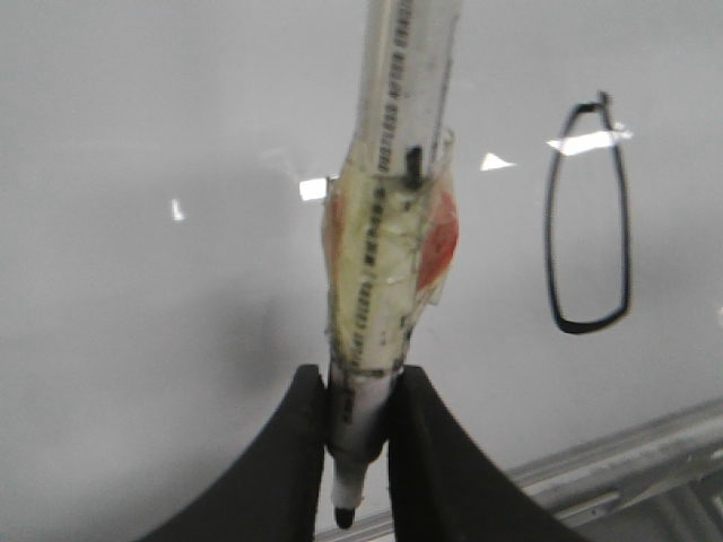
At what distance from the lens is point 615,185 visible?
221 millimetres

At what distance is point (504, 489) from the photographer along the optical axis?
73mm

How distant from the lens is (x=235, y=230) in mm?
169

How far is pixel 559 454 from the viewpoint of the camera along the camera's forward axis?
227 millimetres

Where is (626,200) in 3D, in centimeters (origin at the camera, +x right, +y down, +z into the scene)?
(10.6, -1.9, 22.4)

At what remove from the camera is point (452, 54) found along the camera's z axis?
0.619ft

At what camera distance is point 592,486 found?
0.229m

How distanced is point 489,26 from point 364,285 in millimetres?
130

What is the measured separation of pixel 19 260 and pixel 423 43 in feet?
0.410

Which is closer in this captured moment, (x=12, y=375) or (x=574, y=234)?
(x=12, y=375)

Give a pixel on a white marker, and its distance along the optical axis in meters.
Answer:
(386, 237), 0.098 meters

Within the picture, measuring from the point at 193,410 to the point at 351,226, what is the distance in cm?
10.3

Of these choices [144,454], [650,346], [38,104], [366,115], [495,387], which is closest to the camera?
[366,115]

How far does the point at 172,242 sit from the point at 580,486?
18.5 centimetres

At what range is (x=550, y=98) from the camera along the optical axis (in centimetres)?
20.5

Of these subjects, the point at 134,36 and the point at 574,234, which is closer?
the point at 134,36

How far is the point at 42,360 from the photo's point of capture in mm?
157

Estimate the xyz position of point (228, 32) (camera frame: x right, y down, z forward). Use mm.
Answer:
(-39, -63, 162)
